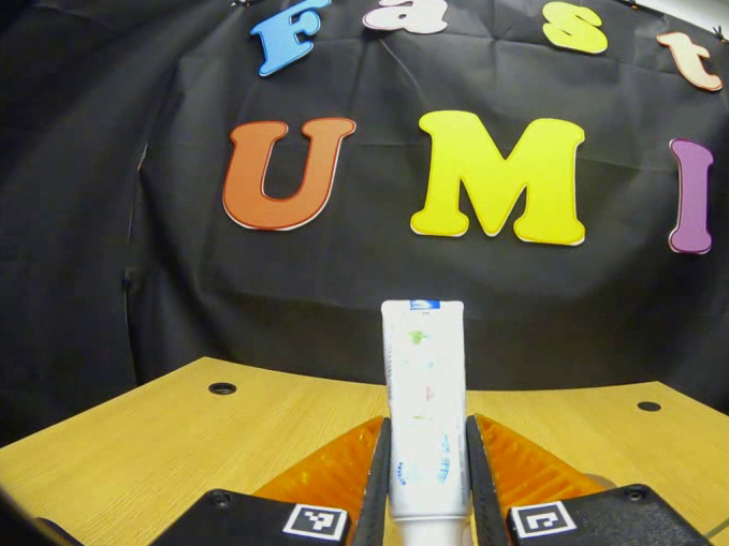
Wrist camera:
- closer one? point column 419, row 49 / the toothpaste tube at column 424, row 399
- The nearer one is the toothpaste tube at column 424, row 399.
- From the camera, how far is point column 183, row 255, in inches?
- It's roughly 27.0 inches from the lens.
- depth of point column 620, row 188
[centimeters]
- Maybe 54.6 centimeters.
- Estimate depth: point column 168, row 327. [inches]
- 27.9 inches.
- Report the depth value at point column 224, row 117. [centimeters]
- About 68.1 centimeters.
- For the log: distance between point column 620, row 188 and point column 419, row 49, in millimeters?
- That's roughly 563 millimeters.
